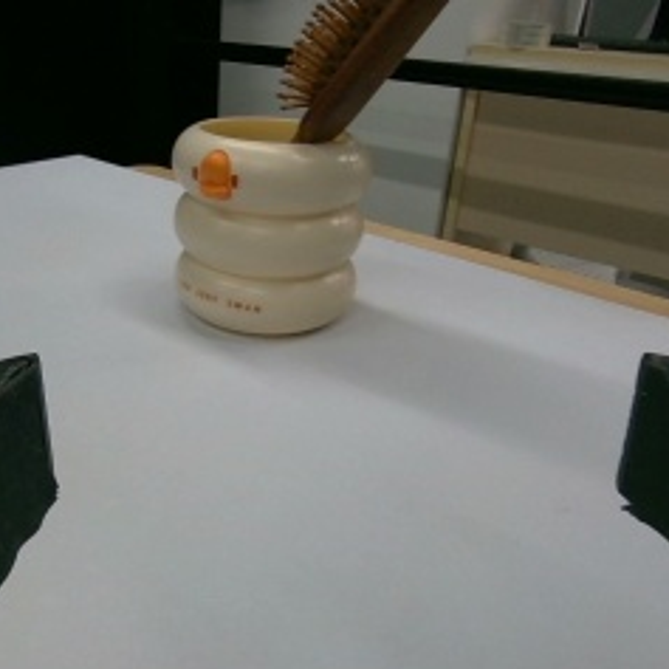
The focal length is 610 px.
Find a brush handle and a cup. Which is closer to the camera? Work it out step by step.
Brush handle: at (374, 60), depth ≈ 26.2 cm
Cup: at (269, 218), depth ≈ 30.0 cm
Compare the depths: 26.2 < 30.0
Closer: brush handle
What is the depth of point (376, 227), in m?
0.582
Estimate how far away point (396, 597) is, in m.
0.188
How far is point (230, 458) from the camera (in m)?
0.242
